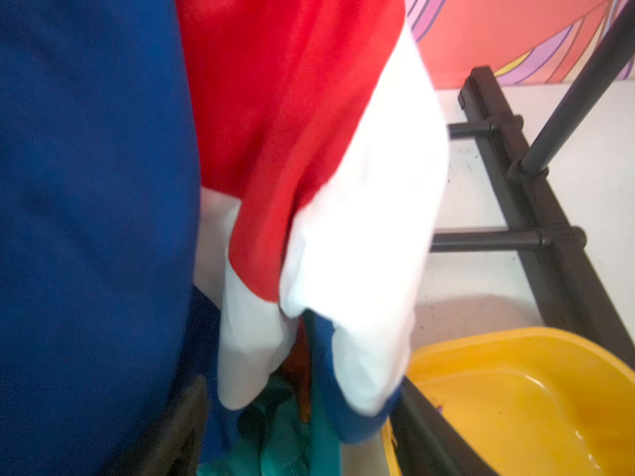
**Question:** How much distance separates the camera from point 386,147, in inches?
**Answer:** 2.6 in or so.

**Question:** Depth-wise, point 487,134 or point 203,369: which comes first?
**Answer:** Point 203,369 is closer.

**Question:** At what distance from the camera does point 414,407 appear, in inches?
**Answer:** I'd estimate 3.1 in.

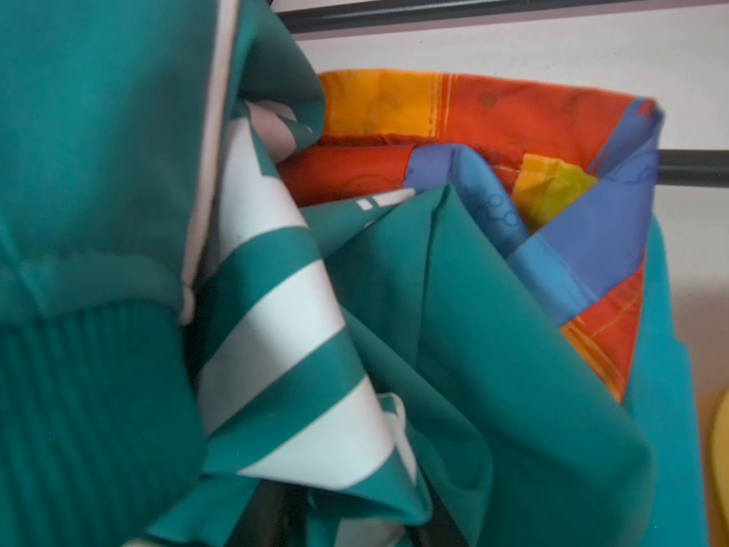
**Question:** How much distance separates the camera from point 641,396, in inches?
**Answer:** 4.0 in or so.

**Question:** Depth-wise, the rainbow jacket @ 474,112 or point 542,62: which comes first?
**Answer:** The rainbow jacket @ 474,112 is closer.

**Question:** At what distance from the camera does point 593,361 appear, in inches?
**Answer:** I'd estimate 4.1 in.

